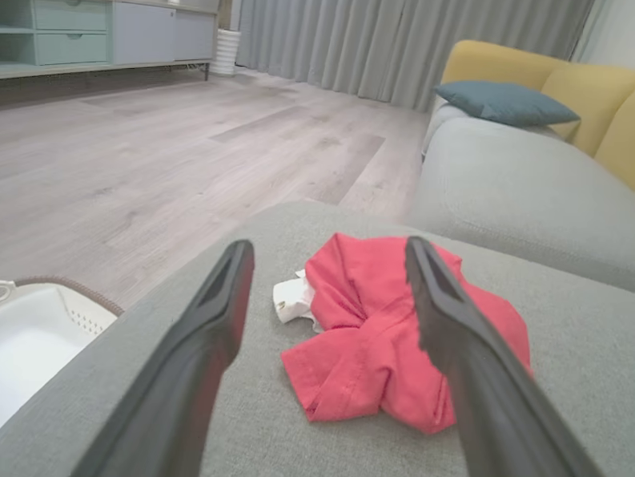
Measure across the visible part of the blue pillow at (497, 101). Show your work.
Real size ≈ 62.2 cm
Opposite edges: (437, 86), (575, 120)
Size in pixels = √((575 - 437)² + (120 - 86)²) = 142 px
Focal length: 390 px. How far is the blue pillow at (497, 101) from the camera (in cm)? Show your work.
Depth = focal length · real size / size in pixels = 390 · 62.2 / 142 = 170.8 cm
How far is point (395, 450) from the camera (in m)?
0.233
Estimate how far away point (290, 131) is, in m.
2.198
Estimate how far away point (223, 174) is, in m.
1.479
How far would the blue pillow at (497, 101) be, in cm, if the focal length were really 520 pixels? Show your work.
Depth = focal length · real size / size in pixels = 520 · 62.2 / 142 = 227.8 cm
